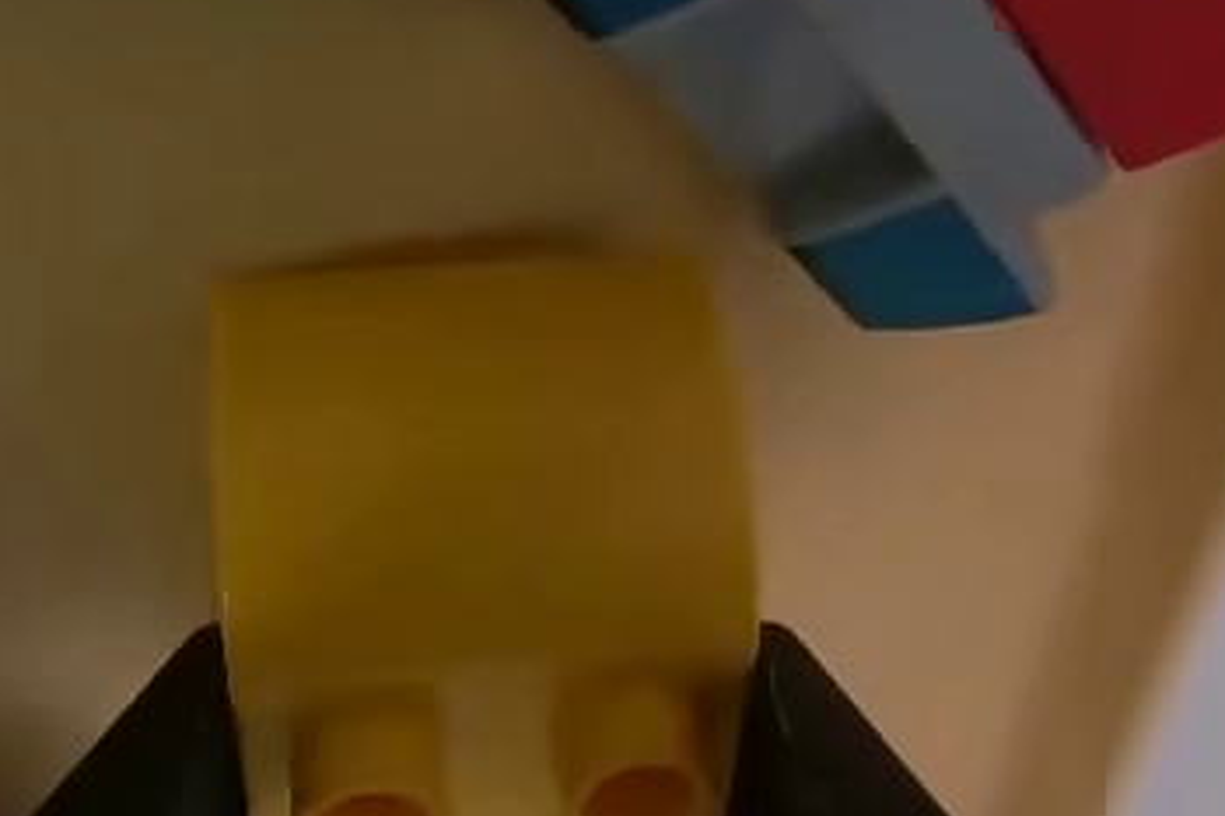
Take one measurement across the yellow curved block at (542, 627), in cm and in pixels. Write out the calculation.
Physical size ≈ 3.2 cm
Endpoints: (226, 649), (757, 613)
Size in the image = √((757 − 226)² + (649 − 613)²) = 532 px
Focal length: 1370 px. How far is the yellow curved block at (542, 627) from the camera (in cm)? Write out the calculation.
Distance from the camera = focal length × physical size / size in the image = 1370 × 3.2 / 532 = 8.2 cm
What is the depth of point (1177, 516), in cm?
12.8
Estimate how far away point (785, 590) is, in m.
0.12
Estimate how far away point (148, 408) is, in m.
0.10
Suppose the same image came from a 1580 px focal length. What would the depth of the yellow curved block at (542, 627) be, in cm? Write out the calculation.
Distance from the camera = focal length × physical size / size in the image = 1580 × 3.2 / 532 = 9.5 cm
